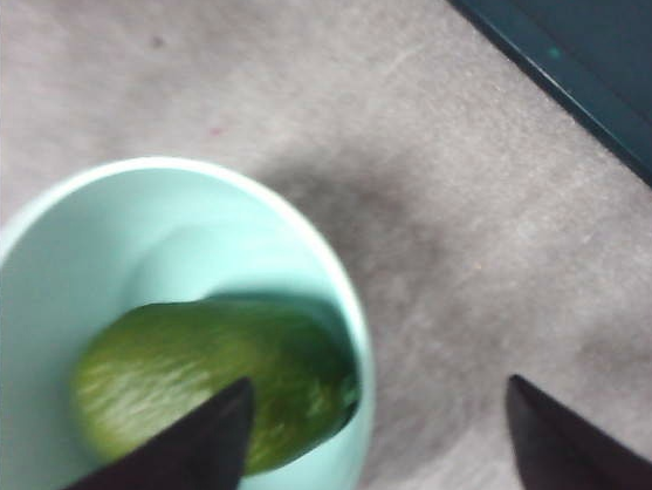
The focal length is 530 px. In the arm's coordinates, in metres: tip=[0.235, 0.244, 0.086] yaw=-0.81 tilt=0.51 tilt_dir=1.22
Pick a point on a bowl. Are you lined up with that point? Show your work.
Bowl: at (345, 292)
Going straight down, the gripper lands at: (422, 367)
Gap right in the image: about -0.010 m
Gap up in the image: about 0.024 m
Image right, in the arm's axes = (cos(yaw), sin(yaw)) = (cos(-0.81), sin(-0.81)) = (0.689, -0.724)
Image up, in the arm's axes = (-sin(yaw), cos(yaw)) = (0.724, 0.689)
Move = gap right * image right + gap up * image up = -0.010 * (0.689, -0.724) + 0.024 * (0.724, 0.689) = (0.010, 0.024) m
Target = tip + move = (0.235, 0.244) + (0.010, 0.024) = (0.245, 0.268) m
Length of the move = sqrt(0.010^2 + 0.024^2) = 0.026 m
Lined up (within 0.02 m)? 0.026 >= 0.02, so no
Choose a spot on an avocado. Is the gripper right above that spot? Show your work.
Avocado: at (199, 380)
Going straight down, the gripper lands at: (422, 367)
Gap right in the image: about -0.052 m
Gap up in the image: about 0.001 m
Image right, in the arm's axes = (cos(yaw), sin(yaw)) = (cos(-0.81), sin(-0.81)) = (0.689, -0.724)
Image up, in the arm's axes = (-sin(yaw), cos(yaw)) = (0.724, 0.689)
Move = gap right * image right + gap up * image up = -0.052 * (0.689, -0.724) + 0.001 * (0.724, 0.689) = (-0.035, 0.038) m
Target = tip + move = (0.235, 0.244) + (-0.035, 0.038) = (0.200, 0.282) m
Length of the move = sqrt((-0.035)^2 + 0.038^2) = 0.052 m
Lined up (within 0.02 m)? 0.052 >= 0.02, so no
